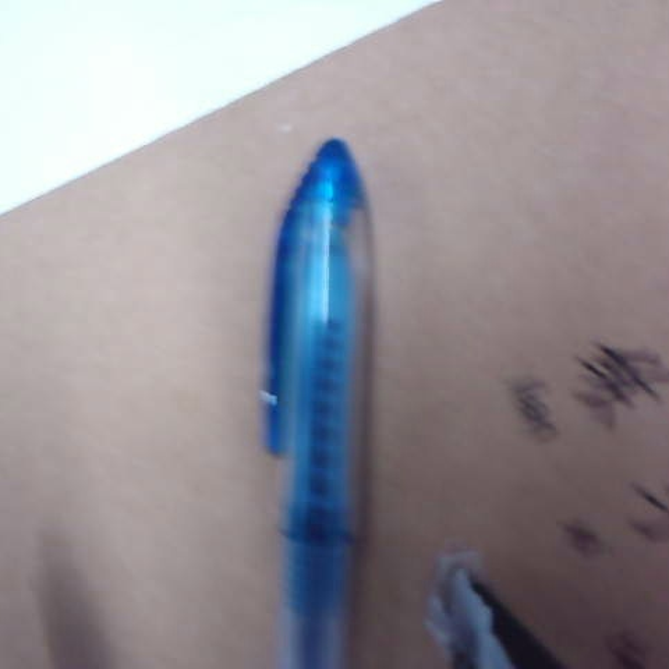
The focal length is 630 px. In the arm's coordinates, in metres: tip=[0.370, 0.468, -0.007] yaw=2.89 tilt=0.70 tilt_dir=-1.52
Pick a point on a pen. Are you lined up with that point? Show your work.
Pen: at (321, 420)
Going straight down, the gripper lands at: (244, 539)
Error right in the image: about 0.017 m
Error up in the image: about 0.024 m
Image right, in the arm's axes = (cos(yaw), sin(yaw)) = (cos(2.89), sin(2.89)) = (-0.969, 0.249)
Image up, in the arm's axes = (-sin(yaw), cos(yaw)) = (-0.249, -0.969)
Move = error right * image right + error up * image up = 0.017 * (-0.969, 0.249) + 0.024 * (-0.249, -0.969) = (-0.022, -0.019) m
Goal = tip + move = (0.370, 0.468) + (-0.022, -0.019) = (0.348, 0.449) m
Length of the move = sqrt((-0.022)^2 + (-0.019)^2) = 0.029 m
Lined up (within 0.02 m)? 0.029 >= 0.02, so no
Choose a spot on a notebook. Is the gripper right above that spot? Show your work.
Notebook: at (78, 420)
Going straight down, the gripper lands at: (244, 539)
Error right in the image: about -0.037 m
Error up in the image: about 0.022 m
Image right, in the arm's axes = (cos(yaw), sin(yaw)) = (cos(2.89), sin(2.89)) = (-0.969, 0.249)
Image up, in the arm's axes = (-sin(yaw), cos(yaw)) = (-0.249, -0.969)
Move = error right * image right + error up * image up = -0.037 * (-0.969, 0.249) + 0.022 * (-0.249, -0.969) = (0.030, -0.031) m
Goal = tip + move = (0.370, 0.468) + (0.030, -0.031) = (0.400, 0.437) m
Length of the move = sqrt(0.030^2 + (-0.031)^2) = 0.043 m
Lined up (within 0.02 m)? 0.043 >= 0.02, so no
